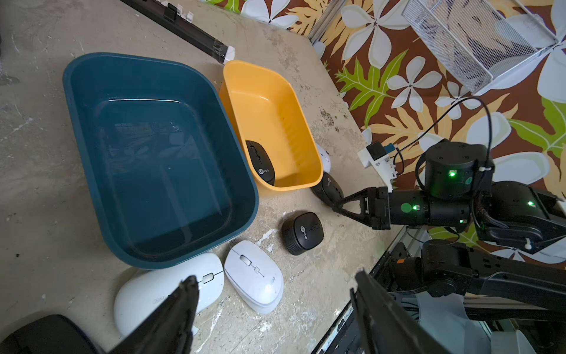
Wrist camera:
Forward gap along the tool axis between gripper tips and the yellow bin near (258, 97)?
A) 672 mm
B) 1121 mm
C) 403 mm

C)

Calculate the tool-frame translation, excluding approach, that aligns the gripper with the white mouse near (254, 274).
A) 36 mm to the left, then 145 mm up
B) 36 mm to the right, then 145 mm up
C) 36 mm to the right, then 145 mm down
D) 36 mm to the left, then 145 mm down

D)

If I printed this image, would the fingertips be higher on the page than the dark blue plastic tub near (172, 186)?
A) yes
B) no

B)

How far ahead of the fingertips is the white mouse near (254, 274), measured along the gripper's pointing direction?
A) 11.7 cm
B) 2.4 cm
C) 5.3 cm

A)

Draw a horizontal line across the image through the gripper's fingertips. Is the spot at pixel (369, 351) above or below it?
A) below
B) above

A)

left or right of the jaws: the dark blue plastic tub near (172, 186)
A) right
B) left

B)

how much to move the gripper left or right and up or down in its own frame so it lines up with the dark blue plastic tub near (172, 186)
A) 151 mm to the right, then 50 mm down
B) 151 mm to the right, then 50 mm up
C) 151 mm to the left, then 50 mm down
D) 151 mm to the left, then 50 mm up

C)

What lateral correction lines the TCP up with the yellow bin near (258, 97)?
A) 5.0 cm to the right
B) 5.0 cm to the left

B)

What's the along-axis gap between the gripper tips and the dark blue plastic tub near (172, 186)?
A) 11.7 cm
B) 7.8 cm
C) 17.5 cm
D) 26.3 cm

C)

